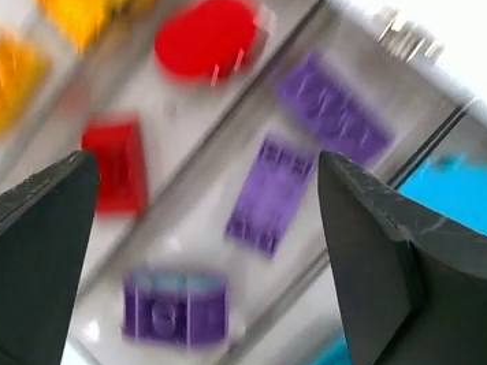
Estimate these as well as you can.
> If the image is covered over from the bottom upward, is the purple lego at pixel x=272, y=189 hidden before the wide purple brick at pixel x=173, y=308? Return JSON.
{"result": "no"}
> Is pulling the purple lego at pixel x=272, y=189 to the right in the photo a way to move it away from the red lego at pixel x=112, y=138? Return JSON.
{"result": "yes"}
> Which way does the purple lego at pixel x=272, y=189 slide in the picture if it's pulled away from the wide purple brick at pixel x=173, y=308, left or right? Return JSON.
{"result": "right"}
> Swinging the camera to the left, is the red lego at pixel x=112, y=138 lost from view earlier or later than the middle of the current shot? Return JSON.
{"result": "later"}
